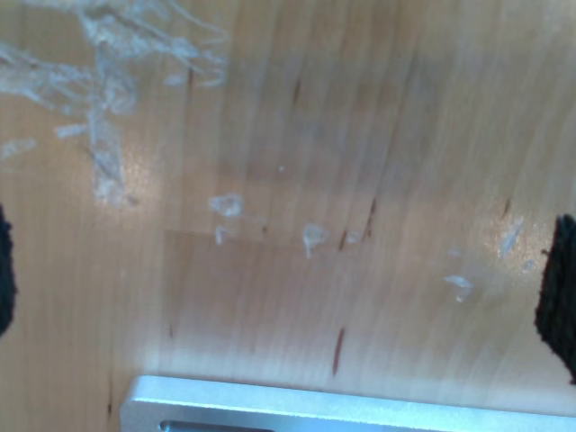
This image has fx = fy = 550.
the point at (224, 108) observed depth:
4 inches.
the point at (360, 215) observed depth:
5 inches.
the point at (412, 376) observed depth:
5 inches.
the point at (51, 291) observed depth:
5 inches.
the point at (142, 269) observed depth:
5 inches.
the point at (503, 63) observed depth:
4 inches.
